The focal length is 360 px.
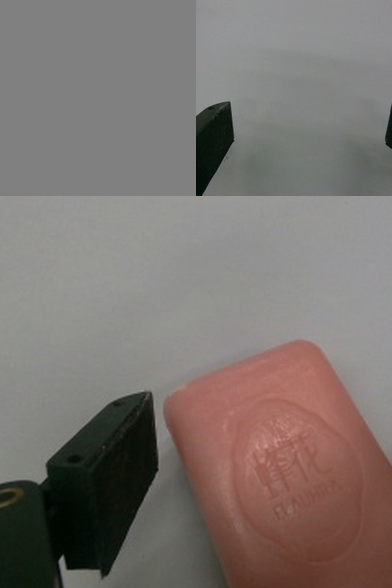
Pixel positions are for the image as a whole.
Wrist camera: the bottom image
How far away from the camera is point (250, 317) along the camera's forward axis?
0.143m

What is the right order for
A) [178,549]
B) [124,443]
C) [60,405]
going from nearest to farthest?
[124,443] → [178,549] → [60,405]

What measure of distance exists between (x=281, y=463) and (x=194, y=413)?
0.089 feet

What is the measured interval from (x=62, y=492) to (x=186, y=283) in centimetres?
10.8

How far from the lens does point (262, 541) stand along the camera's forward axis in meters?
0.084

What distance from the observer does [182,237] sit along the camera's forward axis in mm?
164

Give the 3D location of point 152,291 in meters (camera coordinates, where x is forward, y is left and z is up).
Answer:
(0.154, 0.018, 0.042)

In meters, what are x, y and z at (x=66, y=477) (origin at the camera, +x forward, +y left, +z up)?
(0.068, 0.023, -0.016)

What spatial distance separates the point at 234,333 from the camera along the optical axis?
14.0 cm

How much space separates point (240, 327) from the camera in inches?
5.56

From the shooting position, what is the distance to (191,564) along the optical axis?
0.362ft

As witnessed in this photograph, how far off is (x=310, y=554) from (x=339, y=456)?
25mm

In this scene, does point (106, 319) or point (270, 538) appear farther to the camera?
point (106, 319)

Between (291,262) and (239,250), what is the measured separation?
0.079 feet

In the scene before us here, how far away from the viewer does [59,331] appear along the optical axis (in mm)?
151

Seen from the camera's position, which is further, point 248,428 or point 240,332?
point 240,332

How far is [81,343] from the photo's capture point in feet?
0.485
